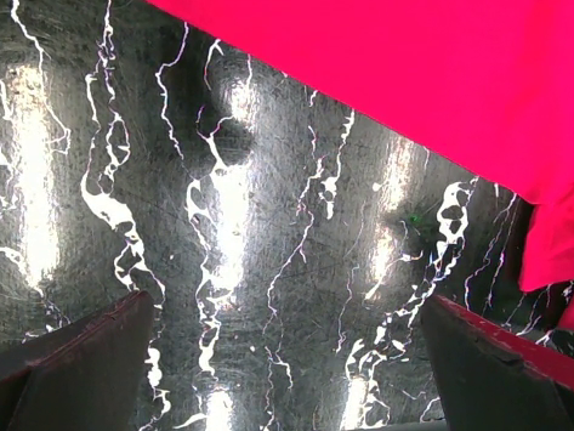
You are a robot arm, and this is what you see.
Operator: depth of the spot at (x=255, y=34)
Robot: About 0.248 metres from the camera.
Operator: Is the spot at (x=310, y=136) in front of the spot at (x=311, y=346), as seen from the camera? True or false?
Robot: True.
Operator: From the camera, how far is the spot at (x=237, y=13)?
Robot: Looks like 0.243 metres.
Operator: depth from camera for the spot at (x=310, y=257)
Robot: It's roughly 0.301 metres from the lens.
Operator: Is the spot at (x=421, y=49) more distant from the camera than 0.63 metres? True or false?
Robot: False.
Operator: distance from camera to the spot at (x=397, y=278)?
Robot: About 0.324 metres from the camera.
